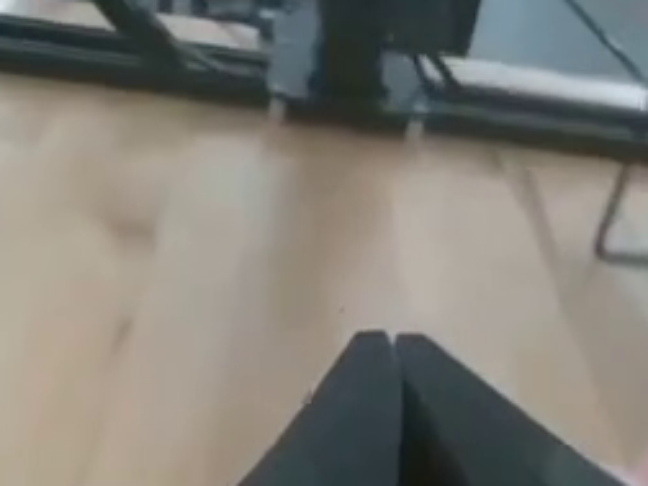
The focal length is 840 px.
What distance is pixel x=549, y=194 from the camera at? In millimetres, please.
~623 millimetres

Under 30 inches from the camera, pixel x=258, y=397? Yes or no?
Yes

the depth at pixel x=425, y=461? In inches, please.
~3.2 inches

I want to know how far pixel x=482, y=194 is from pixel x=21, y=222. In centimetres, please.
~31.5 centimetres

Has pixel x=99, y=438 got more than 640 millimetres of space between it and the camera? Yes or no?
No

